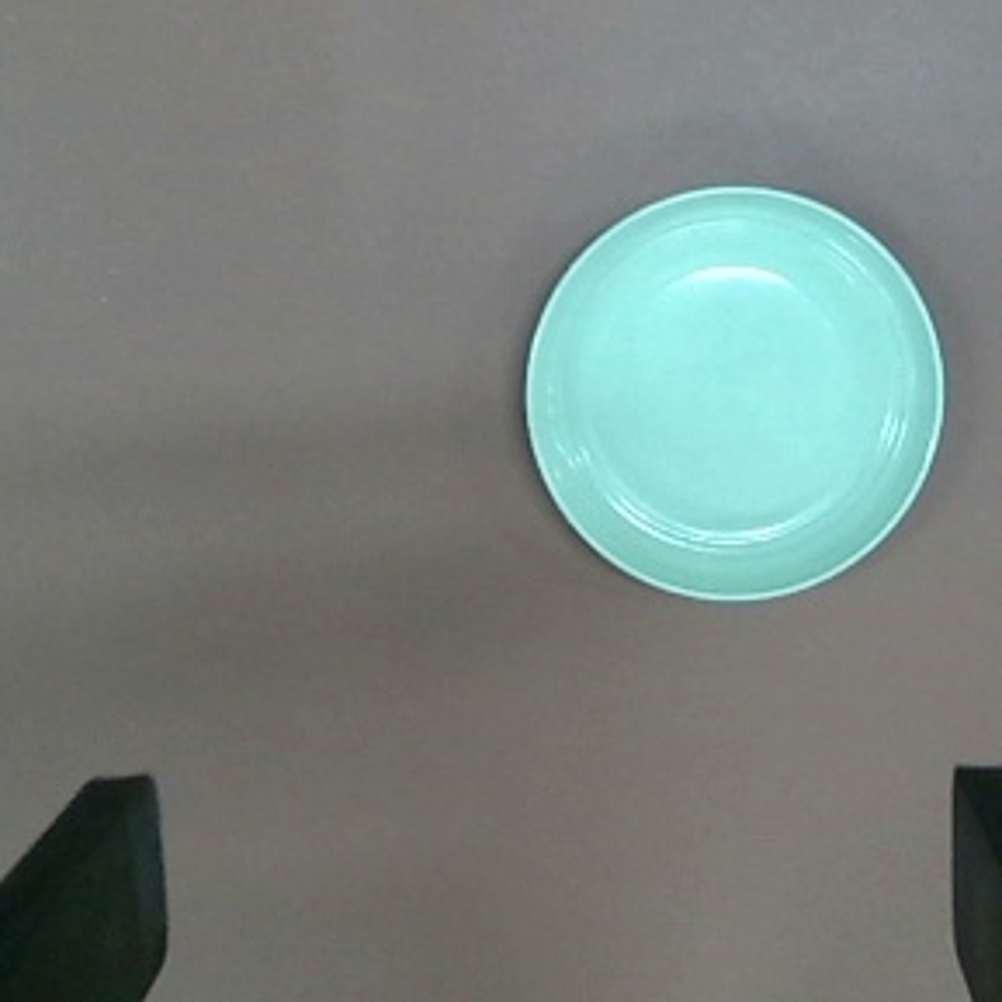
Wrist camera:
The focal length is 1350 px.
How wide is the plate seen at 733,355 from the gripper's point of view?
In reality, the plate seen at 733,355 is 0.197 meters wide.
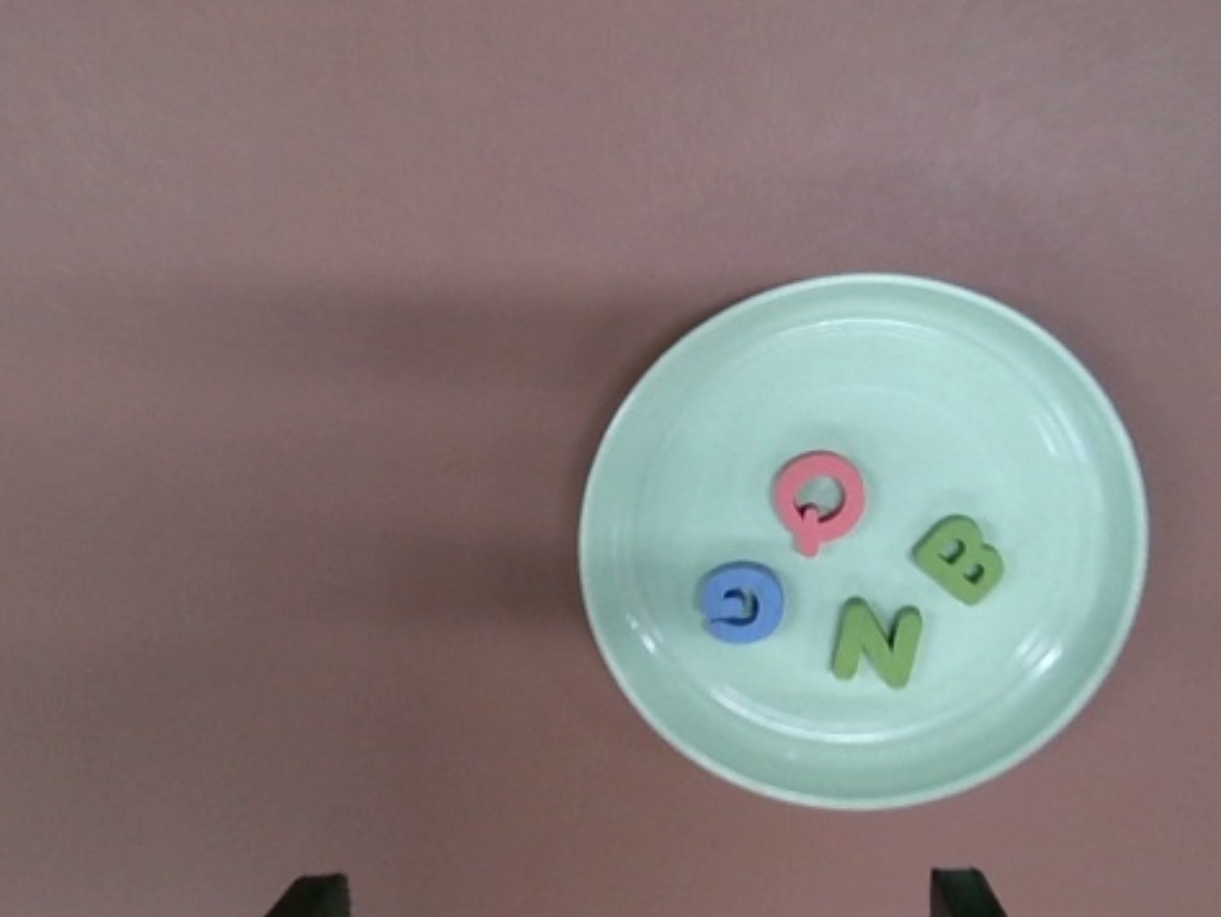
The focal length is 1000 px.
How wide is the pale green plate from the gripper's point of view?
In reality, the pale green plate is 0.196 meters wide.
